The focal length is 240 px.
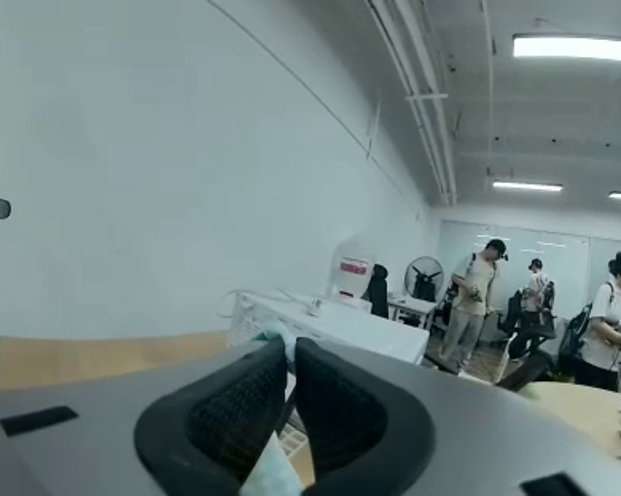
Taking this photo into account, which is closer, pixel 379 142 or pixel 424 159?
pixel 379 142

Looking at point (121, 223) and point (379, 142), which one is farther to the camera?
point (379, 142)

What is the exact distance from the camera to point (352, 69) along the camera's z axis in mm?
1691

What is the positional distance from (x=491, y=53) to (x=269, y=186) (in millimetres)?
2112

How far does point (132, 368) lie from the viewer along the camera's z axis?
523 mm

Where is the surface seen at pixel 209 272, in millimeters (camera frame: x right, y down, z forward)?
(-443, 115, 1009)

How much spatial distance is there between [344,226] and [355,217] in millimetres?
205

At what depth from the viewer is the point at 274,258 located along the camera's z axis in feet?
4.396

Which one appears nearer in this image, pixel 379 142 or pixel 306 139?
pixel 306 139

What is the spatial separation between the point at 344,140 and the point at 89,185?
165.6 cm

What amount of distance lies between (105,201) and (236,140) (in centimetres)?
60.4

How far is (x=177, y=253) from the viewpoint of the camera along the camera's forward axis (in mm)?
872

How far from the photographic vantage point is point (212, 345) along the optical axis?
80.9cm

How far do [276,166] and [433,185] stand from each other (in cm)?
474.8

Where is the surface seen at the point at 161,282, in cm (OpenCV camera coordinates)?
(-57.1, 14.4, 83.5)

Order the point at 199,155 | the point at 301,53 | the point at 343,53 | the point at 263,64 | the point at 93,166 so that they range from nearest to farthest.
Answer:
the point at 93,166
the point at 199,155
the point at 263,64
the point at 301,53
the point at 343,53

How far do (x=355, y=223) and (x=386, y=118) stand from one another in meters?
1.313

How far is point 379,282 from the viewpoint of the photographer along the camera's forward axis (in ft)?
8.464

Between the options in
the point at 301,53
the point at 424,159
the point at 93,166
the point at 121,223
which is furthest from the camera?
the point at 424,159

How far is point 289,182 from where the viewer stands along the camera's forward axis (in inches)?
51.97

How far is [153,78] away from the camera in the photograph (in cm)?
62.8

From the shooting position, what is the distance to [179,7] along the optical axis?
1.939ft

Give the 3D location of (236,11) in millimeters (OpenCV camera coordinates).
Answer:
(-334, -1111, 788)
